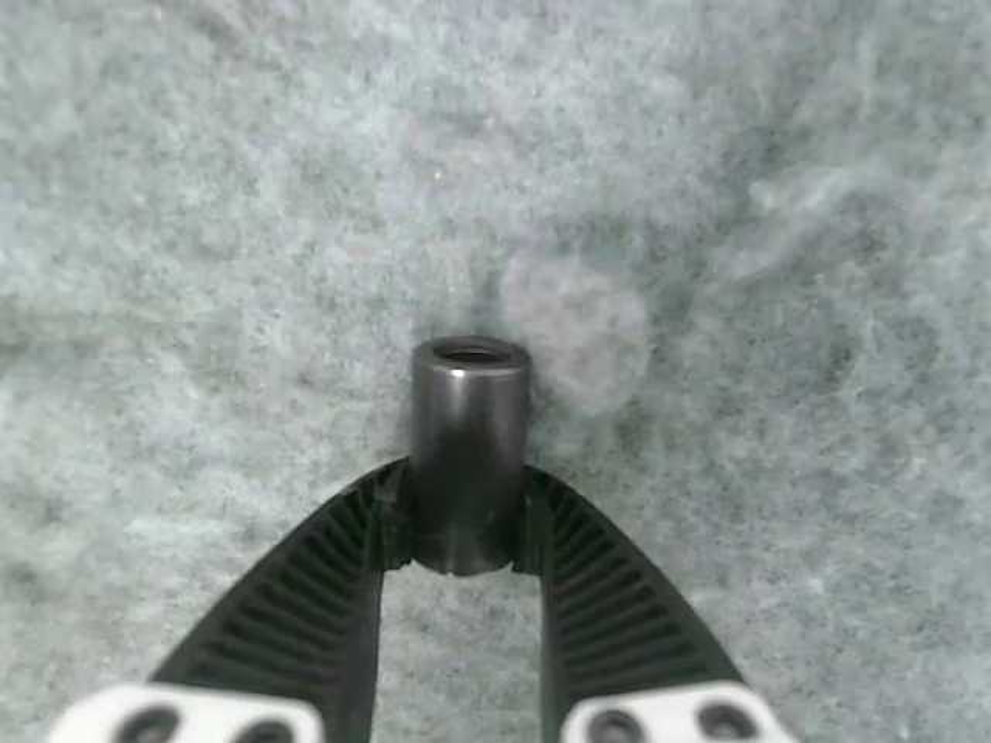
the dark metal sleeve seen at (469,380), width
Report lengths in inches. -> Approximately 0.7 inches.
What's the real length of the dark metal sleeve seen at (469,380), longest dimension (inches)? -> Approximately 1.6 inches.
